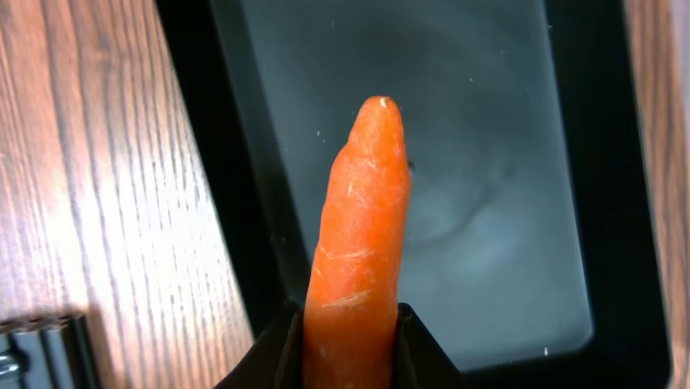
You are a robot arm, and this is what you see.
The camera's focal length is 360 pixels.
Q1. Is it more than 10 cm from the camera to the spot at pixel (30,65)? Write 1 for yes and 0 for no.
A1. 1

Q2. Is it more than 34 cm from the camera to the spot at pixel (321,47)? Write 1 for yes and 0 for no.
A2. 0

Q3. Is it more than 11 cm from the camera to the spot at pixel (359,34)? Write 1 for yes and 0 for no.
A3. 1

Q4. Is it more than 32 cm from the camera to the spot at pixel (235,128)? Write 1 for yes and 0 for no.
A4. 0

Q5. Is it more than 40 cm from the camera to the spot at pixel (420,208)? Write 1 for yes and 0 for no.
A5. 0

